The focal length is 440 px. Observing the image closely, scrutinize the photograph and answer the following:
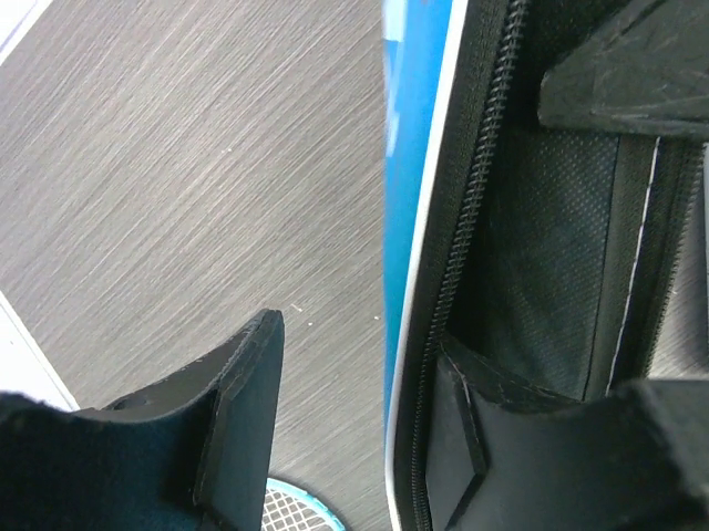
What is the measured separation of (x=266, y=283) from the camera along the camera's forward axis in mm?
366

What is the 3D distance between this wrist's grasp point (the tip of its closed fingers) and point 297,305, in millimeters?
216

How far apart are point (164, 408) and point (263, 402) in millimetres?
47

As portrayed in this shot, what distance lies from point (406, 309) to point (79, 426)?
76 millimetres

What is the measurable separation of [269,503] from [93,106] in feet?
1.281

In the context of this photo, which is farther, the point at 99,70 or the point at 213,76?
the point at 99,70

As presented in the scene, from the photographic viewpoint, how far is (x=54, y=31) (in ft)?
1.318

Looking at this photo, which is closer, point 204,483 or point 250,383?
point 204,483

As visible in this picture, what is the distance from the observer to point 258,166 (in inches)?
14.22

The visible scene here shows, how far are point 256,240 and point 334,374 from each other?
5.06 inches

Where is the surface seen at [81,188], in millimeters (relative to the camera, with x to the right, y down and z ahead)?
(-257, -74, 404)

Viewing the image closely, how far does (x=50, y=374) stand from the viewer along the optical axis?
427 millimetres

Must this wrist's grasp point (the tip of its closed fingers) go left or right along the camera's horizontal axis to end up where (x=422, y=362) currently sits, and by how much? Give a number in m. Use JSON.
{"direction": "right", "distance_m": 0.020}

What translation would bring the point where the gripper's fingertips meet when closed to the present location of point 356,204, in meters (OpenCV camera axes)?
(0.004, -0.069, 0.195)

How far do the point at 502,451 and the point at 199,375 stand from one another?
60 mm

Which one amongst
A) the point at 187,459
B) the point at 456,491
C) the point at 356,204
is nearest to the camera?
the point at 187,459

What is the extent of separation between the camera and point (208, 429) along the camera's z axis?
0.236 ft

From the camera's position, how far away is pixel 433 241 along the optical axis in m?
0.100

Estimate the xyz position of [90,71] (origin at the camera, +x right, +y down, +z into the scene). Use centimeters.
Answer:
(-24.4, -18.1, 39.5)

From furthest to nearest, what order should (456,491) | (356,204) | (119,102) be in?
(119,102) > (356,204) > (456,491)

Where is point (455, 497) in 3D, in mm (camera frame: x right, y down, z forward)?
(20, 45, 85)

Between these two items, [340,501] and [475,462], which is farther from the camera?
[340,501]

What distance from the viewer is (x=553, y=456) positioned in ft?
0.164

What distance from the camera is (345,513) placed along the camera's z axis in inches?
14.22

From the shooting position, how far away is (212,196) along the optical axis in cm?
37.3

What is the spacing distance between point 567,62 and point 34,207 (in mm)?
484

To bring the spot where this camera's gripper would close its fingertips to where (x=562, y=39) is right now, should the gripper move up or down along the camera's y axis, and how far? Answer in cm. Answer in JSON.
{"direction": "up", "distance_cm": 6.7}
